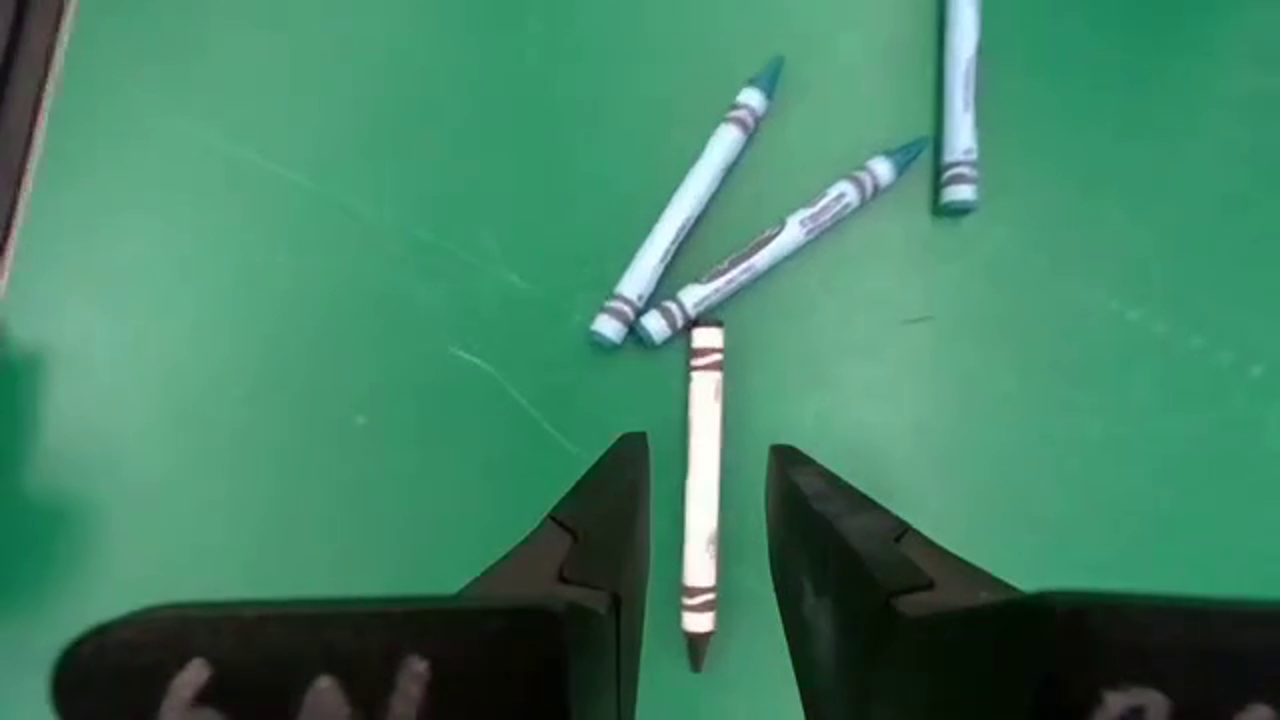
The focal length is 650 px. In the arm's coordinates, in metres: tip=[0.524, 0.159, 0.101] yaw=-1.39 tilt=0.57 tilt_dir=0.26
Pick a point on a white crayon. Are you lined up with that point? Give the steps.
White crayon: pixel (701, 471)
Where the gripper would land: (697, 481)
Offset right in the picture ≈ 0.002 m
Offset up in the picture ≈ 0.003 m
Picture right, in the arm's axes = (cos(yaw), sin(yaw)) = (cos(-1.39), sin(-1.39)) = (0.180, -0.984)
Picture up, in the arm's axes = (-sin(yaw), cos(yaw)) = (0.984, 0.180)
Move = offset right * picture right + offset up * picture up = 0.002 * (0.180, -0.984) + 0.003 * (0.984, 0.180) = (0.003, -0.001) m
Goal = tip + move = (0.524, 0.159) + (0.003, -0.001) = (0.527, 0.158) m
Distance to move = sqrt(0.003^2 + (-0.001)^2) = 0.003 m
Lined up (within 0.02 m)? 0.003 < 0.02, so yes
